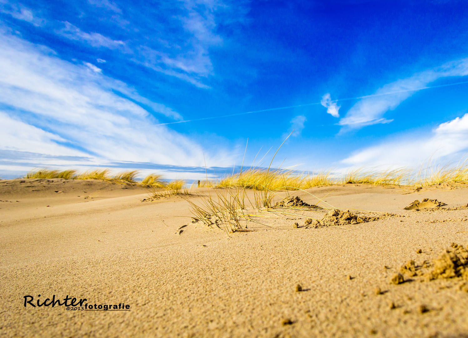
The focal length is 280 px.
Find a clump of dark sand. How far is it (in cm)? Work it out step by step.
Position in the image: (339, 219)
Opposite edges: (304, 222), (378, 217)
Apparent span = sqrt((378 - 304)**2 + (222 - 217)**2) = 74 px
Real span ~ 44.6 cm
Distance = focal length * real span / apparent span = 280 * 44.6 / 74 = 168.8 cm
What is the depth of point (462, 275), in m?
1.088
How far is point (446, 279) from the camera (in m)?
1.090
